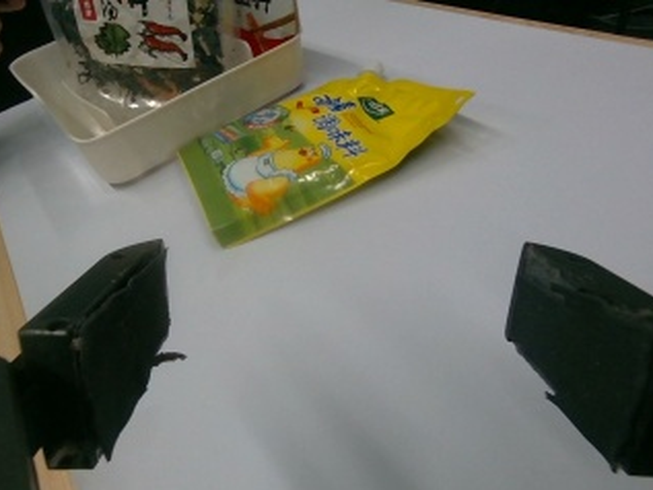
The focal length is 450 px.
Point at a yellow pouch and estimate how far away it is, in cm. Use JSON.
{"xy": [301, 151], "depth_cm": 32.0}
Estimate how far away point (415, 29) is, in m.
0.47
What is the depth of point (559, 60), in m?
0.36
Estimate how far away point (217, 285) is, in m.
0.27
